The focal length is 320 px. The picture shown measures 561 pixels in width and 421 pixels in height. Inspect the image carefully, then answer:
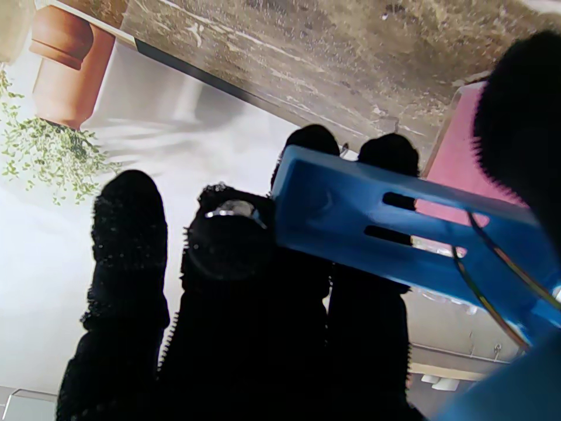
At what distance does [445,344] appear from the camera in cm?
88.0

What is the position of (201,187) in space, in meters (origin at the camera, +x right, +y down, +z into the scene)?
(-0.149, -0.042, 0.596)

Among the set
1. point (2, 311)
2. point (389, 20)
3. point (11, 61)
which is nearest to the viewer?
point (389, 20)

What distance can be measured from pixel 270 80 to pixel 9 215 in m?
0.463

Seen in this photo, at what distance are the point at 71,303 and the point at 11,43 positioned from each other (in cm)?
41.7

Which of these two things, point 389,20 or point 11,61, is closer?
point 389,20

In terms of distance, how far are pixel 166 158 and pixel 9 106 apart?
0.767ft

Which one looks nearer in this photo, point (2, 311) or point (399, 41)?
point (399, 41)

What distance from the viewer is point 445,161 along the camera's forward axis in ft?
0.677

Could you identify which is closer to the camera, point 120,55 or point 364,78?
point 364,78

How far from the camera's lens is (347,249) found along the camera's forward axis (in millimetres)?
101

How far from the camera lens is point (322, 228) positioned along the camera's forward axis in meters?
0.102

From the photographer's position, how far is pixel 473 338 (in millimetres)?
915

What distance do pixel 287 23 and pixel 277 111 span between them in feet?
1.245

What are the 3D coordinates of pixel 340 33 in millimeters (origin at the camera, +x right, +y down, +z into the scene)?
(39, -116, 209)

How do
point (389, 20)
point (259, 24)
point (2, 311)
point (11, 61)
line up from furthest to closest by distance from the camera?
point (2, 311)
point (11, 61)
point (259, 24)
point (389, 20)

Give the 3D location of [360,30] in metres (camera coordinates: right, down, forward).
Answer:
(0.049, -0.111, 0.196)

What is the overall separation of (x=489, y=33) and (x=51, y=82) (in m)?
0.561

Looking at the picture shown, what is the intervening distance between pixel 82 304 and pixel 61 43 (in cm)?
42.6

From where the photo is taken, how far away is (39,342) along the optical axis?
21.36 inches

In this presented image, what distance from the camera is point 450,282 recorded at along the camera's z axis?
0.098 metres

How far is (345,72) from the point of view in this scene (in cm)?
27.0

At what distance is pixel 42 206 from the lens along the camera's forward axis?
511mm
